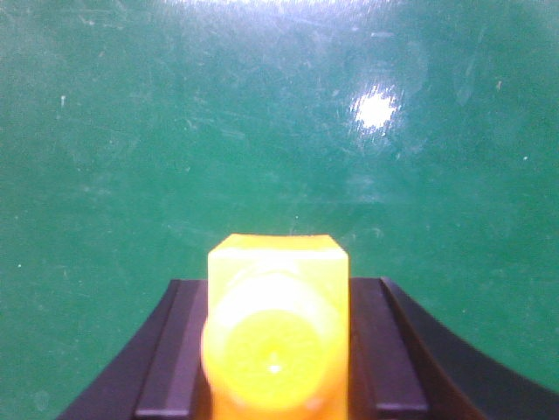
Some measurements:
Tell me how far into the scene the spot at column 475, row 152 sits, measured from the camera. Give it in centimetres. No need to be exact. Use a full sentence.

The range from the camera to the spot at column 475, row 152 is 21 cm.

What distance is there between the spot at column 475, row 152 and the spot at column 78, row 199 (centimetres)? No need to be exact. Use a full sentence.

Between the spot at column 475, row 152 and the spot at column 78, row 199, the distance is 20 cm.

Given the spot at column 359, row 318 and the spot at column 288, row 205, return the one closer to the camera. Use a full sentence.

When the spot at column 359, row 318 and the spot at column 288, row 205 are compared by distance to the camera, the closer is the spot at column 359, row 318.

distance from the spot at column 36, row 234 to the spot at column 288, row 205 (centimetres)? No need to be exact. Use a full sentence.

Taking depth into account, the spot at column 36, row 234 and the spot at column 288, row 205 are 13 cm apart.

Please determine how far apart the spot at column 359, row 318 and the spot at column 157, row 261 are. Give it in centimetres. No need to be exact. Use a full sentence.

Going straight from the spot at column 359, row 318 to the spot at column 157, row 261 covers 14 cm.

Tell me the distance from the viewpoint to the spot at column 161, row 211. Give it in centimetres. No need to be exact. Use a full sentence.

The distance between the lens and the spot at column 161, row 211 is 22 cm.

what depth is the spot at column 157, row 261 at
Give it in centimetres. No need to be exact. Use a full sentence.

The spot at column 157, row 261 appears at a camera distance of 21 cm.

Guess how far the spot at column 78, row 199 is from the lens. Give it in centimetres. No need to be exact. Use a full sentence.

The depth of the spot at column 78, row 199 is 22 cm.

